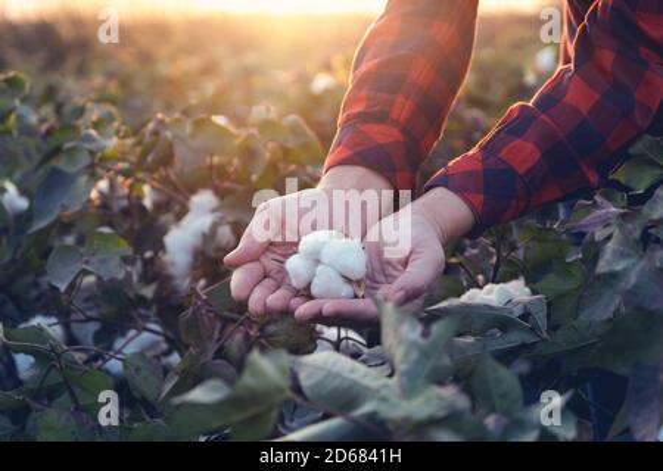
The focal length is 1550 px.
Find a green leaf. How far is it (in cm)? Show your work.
Pixel: (242, 401)
Edges: (184, 434), (289, 373)
Size in the image = sqrt((289 - 184)^2 + (434 - 373)^2) = 121 px
Actual size: about 11.0 cm
Distance from the camera = focal length * actual size / size in the image = 1550 * 11.0 / 121 = 140.9 cm
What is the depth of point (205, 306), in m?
1.90
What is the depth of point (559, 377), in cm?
168.0
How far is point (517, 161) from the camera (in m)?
1.93
